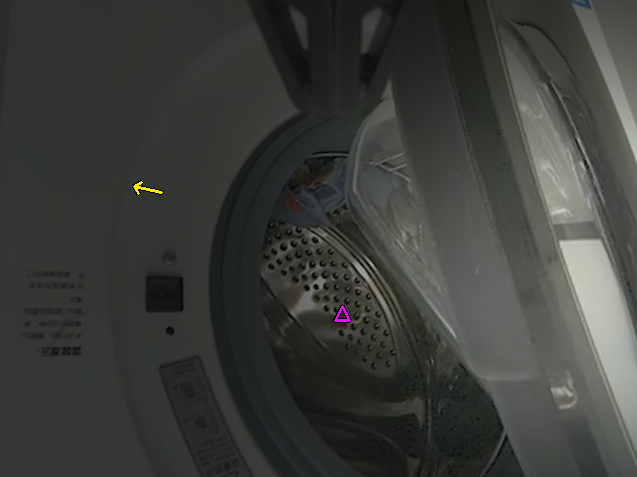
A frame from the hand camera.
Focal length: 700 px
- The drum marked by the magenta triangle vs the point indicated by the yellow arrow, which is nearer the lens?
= point indicated by the yellow arrow
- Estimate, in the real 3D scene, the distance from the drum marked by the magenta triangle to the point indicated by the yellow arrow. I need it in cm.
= 42.5
